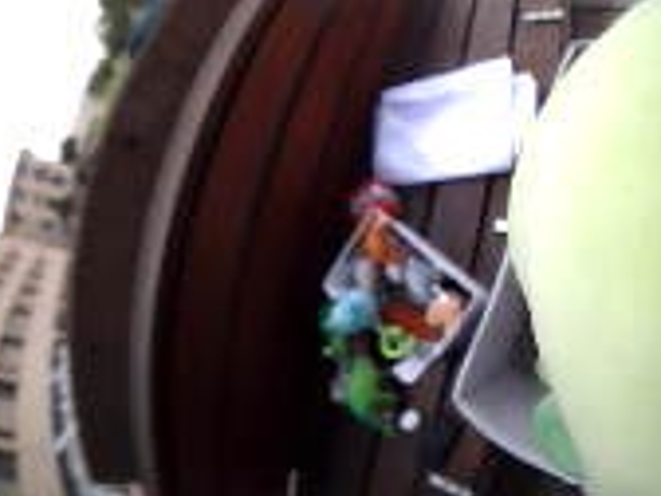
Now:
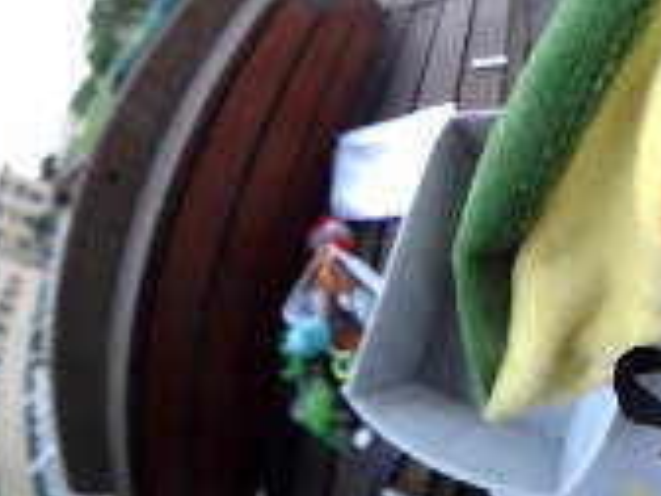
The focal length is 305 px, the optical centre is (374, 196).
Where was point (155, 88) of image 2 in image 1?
[175, 48]
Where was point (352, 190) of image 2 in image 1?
[397, 151]
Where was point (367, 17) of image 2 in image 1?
out of view
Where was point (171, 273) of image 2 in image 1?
[200, 246]
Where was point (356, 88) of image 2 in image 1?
[395, 46]
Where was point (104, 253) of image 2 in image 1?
[126, 226]
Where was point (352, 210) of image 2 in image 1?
[398, 173]
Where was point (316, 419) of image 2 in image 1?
[360, 399]
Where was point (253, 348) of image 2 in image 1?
[289, 320]
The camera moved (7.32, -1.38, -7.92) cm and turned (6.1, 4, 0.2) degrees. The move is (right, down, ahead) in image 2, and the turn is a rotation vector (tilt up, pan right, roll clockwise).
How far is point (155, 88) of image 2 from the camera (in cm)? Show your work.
Same point in image 1: (175, 48)
Lens distortion: too large to triangulate
Estimated depth: about 96.1 cm
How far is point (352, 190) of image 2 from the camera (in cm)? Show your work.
Same point in image 1: (397, 151)
Lens distortion: small
With the camera's turn undone = (397, 151) rotated by (-6.1, -4, -0.2) degrees = (375, 184)
Disparity in x = 375 - 352 = 23 px
Pixels from centre = 375 - 374 = 1 px
Depth = (focal length * move right - pixels from centre * move ahead) / disparity = (305 * 7.32 - 1 * (-7.92)) / 23 = (2232.6 - (-7.92)) / 23 = 2240.52 / 23 = 97.4 cm
